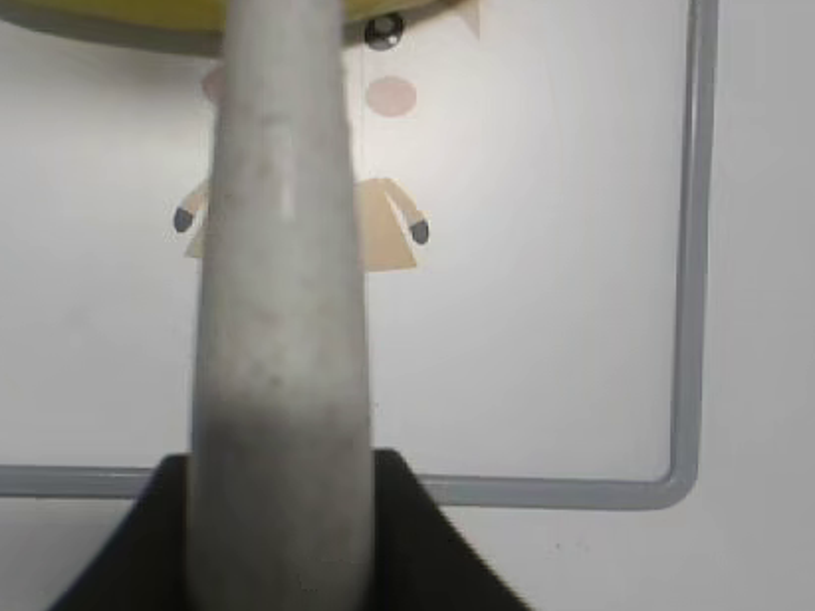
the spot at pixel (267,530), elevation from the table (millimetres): 179
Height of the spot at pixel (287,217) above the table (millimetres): 174
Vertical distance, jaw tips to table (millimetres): 143
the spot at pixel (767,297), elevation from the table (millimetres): 0
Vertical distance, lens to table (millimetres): 263
